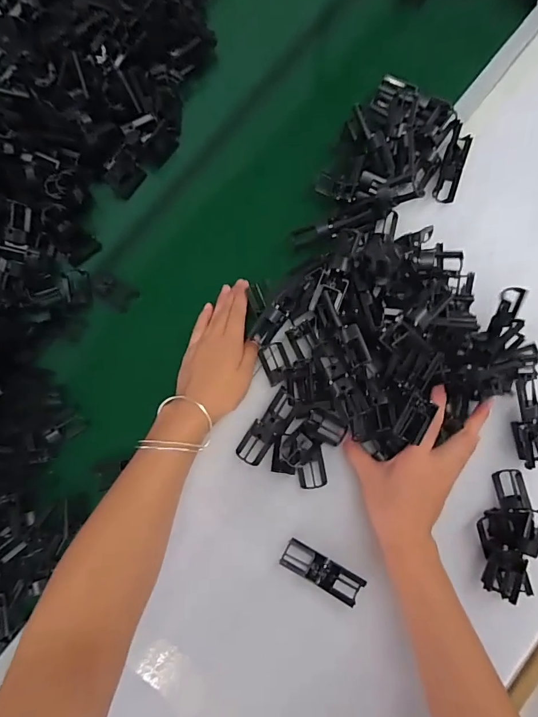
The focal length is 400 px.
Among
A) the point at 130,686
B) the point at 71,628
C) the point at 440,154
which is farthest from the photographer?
the point at 440,154

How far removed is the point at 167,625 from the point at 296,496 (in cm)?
18.3

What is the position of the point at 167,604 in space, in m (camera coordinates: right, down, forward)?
(-0.101, 0.250, 0.380)

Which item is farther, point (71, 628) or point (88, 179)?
point (88, 179)

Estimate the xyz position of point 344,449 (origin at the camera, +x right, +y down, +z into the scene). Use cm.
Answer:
(8.4, 10.3, 42.4)

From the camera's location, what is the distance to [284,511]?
43.8cm

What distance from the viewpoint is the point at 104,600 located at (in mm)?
274

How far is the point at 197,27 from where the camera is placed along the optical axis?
0.55 meters

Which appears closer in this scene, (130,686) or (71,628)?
(71,628)

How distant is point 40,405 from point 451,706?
50.6cm

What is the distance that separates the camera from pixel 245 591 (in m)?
0.41

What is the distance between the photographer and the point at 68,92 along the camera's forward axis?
516 mm

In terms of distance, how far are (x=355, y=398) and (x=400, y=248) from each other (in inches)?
6.35

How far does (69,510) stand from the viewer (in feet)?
1.37

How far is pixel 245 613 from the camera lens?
0.40 meters

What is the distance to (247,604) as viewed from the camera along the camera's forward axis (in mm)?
404

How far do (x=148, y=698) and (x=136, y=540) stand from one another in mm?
172

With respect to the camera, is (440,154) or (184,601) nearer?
(184,601)

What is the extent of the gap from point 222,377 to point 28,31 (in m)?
0.44

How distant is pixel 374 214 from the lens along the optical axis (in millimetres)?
457

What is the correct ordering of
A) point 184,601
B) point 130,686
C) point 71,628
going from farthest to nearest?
point 184,601 > point 130,686 > point 71,628

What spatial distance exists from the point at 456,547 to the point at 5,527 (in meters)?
0.49

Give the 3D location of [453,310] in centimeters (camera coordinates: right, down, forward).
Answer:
(18.8, -4.4, 41.1)
